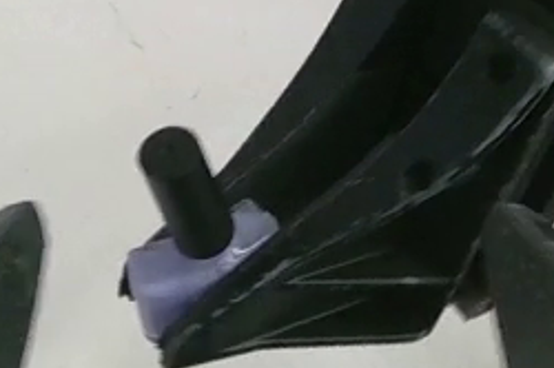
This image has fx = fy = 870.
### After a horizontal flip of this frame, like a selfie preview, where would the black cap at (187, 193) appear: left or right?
right

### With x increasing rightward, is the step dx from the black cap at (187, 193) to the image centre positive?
yes

